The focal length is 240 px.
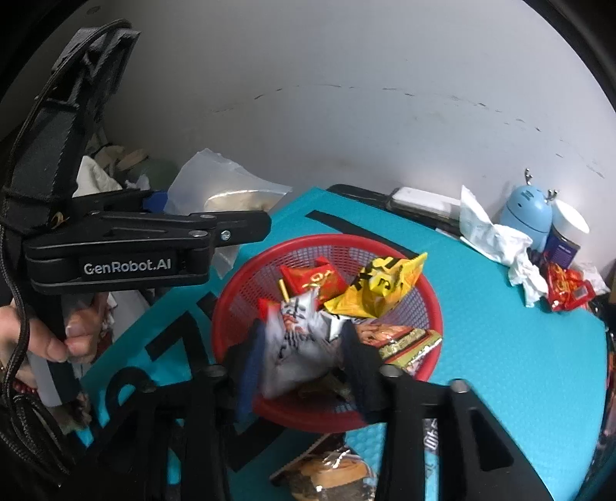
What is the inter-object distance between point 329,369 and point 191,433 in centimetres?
11.1

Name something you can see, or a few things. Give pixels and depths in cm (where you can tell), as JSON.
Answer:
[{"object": "white snack packet", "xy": [297, 335], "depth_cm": 15.6}, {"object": "teal mat", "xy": [501, 347]}, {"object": "wrapped bun", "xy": [331, 474]}, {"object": "basket", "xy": [220, 320], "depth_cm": 17.6}, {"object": "yellow packet", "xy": [385, 285], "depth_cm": 15.0}, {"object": "blue gadget", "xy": [528, 212]}]

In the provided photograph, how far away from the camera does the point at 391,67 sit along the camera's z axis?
0.257 metres

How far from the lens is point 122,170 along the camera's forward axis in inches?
40.57

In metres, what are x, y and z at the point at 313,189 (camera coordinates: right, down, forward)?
(0.019, -0.135, 0.422)

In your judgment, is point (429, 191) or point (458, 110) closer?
point (458, 110)

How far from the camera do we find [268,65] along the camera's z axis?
37.4 cm

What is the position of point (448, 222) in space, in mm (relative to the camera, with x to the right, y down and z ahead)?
(218, -61, 305)

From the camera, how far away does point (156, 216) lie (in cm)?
8.7

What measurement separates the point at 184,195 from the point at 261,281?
4.60 inches

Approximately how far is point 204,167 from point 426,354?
0.193 meters

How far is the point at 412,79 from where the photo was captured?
252mm

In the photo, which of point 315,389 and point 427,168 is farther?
point 427,168

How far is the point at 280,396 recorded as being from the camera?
14.1 centimetres

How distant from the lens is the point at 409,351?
0.419 ft

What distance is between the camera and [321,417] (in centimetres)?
11.8

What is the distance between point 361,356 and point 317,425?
7.0 centimetres

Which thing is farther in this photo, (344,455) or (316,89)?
(316,89)
